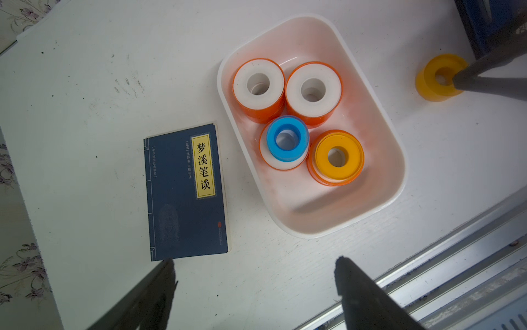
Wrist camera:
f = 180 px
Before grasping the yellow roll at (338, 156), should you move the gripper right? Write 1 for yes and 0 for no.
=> 1
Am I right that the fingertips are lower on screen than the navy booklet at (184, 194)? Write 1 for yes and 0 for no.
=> 1.
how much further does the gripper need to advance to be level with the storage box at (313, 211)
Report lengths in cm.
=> About 14 centimeters.
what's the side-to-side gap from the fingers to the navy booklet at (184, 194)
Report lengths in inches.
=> Left: 5 inches.
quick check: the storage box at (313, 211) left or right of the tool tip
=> Right.
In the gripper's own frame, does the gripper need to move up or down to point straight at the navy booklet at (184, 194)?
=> Down.
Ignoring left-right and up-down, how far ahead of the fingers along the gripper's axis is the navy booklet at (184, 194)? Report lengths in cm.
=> About 17 centimeters.
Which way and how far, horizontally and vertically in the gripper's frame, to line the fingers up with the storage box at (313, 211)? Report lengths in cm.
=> Right: 8 centimeters, down: 9 centimeters.
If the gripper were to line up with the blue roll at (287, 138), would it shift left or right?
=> Right.
